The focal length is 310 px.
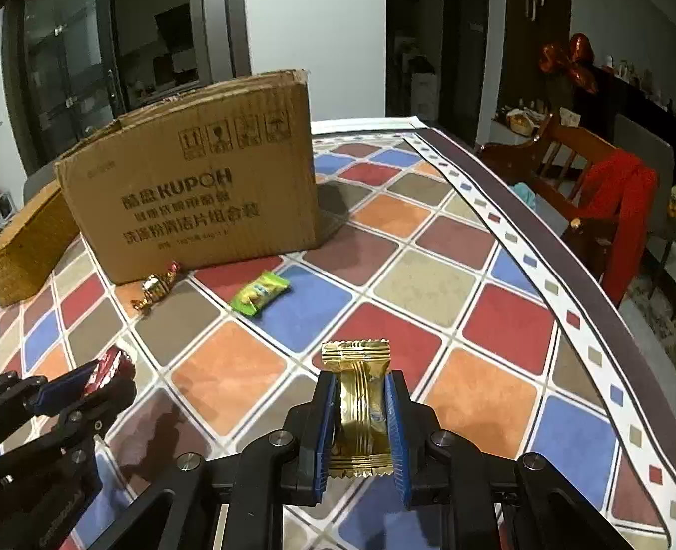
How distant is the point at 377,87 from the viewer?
1225 mm

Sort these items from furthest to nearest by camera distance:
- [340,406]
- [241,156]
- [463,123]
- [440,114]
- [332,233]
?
[440,114], [463,123], [332,233], [241,156], [340,406]

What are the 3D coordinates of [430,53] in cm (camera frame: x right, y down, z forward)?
(99.9, -257.5, 275.0)

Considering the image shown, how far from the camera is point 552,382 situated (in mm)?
164

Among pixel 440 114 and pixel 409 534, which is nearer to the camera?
pixel 409 534

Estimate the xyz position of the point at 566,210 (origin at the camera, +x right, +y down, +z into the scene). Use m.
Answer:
(0.511, -0.158, 0.545)

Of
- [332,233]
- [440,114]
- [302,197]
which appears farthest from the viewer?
[440,114]

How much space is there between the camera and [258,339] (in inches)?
8.35

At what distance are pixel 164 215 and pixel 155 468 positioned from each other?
19.4 cm

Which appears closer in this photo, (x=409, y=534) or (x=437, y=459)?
(x=437, y=459)

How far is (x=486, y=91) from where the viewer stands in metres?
2.04

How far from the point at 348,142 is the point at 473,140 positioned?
8.382 ft

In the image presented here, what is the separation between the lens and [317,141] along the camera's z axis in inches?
20.80

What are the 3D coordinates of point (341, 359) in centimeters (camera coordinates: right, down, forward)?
(0.1, 3.4, 12.2)

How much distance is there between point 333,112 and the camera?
129.5cm

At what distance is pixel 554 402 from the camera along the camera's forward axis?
6.03 inches

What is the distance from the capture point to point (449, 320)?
213 mm

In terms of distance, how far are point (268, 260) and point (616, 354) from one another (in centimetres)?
31.8

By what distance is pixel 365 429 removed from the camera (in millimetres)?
99

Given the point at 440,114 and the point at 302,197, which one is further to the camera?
the point at 440,114

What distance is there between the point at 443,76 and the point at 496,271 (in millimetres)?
3475

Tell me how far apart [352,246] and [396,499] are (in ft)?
0.69

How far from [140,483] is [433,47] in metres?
3.90
